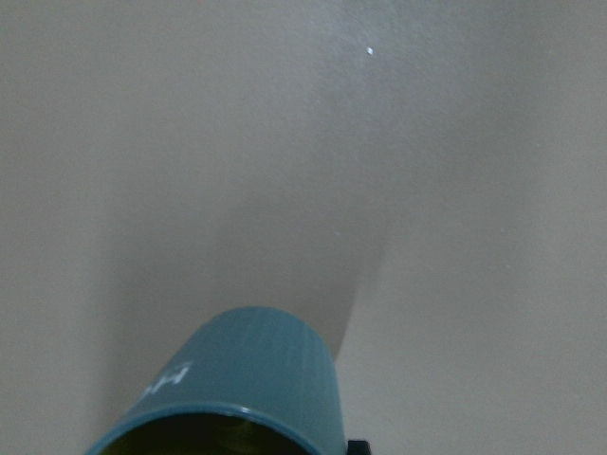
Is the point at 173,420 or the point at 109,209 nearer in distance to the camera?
the point at 173,420

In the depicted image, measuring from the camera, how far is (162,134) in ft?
0.778

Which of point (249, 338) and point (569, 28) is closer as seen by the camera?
point (249, 338)

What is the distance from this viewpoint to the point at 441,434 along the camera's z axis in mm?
235

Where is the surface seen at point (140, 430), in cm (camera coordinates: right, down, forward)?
(-5.4, 6.7, 14.4)

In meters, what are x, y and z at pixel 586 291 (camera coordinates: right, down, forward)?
(0.149, 0.035, 0.231)

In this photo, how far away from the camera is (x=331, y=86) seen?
0.768 feet

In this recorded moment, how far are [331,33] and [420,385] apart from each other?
19.4 cm

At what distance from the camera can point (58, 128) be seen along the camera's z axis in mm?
239

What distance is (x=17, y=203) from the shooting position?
0.789 ft

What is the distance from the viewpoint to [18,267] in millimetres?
241

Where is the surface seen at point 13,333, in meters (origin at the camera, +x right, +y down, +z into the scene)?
(-0.161, 0.059, 0.242)

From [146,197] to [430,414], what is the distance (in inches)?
7.58

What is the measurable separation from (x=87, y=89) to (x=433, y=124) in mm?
188

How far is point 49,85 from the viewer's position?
0.239 m

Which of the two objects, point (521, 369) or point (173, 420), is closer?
point (173, 420)

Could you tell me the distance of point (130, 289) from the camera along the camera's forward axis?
23.9cm

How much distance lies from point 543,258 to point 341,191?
11.2 centimetres

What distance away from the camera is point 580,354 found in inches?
9.12

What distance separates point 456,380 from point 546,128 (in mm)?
142

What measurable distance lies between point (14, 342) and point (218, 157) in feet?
0.501
